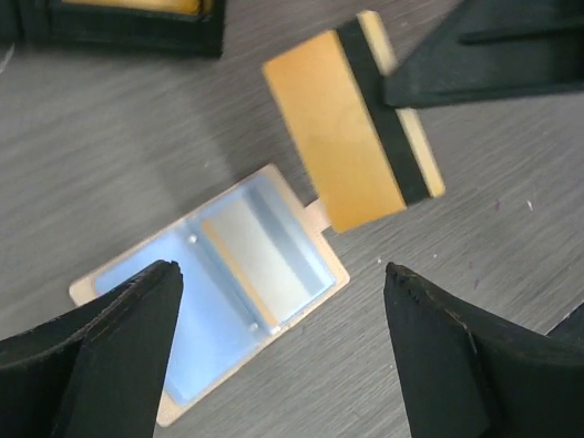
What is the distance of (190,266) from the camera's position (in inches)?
11.27

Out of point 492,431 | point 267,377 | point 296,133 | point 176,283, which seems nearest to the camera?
point 492,431

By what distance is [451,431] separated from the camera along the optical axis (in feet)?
0.299

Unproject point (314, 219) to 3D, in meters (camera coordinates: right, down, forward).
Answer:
(0.016, 0.000, 0.319)

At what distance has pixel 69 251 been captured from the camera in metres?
0.271

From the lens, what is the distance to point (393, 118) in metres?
0.187

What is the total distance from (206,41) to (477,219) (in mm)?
253

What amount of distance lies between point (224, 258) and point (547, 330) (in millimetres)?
278

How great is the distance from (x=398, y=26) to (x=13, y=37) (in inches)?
11.54

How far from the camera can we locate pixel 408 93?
0.178 meters

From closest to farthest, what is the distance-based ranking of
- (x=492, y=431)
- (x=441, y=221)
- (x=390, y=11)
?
(x=492, y=431) < (x=441, y=221) < (x=390, y=11)

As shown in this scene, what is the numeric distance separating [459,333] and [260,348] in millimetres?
220

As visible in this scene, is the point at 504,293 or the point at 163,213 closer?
the point at 163,213

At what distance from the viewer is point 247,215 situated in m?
0.302

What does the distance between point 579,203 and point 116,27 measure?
16.17 inches

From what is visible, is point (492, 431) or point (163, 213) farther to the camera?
point (163, 213)

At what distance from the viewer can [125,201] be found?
0.286 m

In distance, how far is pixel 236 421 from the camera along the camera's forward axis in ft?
0.914

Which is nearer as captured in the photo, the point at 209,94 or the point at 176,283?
the point at 176,283

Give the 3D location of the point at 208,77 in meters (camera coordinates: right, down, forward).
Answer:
(-0.061, -0.105, 0.321)

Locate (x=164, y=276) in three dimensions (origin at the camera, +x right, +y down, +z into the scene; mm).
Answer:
(-38, 17, 131)

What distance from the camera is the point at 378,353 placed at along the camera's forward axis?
0.315 meters

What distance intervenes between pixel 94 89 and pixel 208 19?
9.2 cm
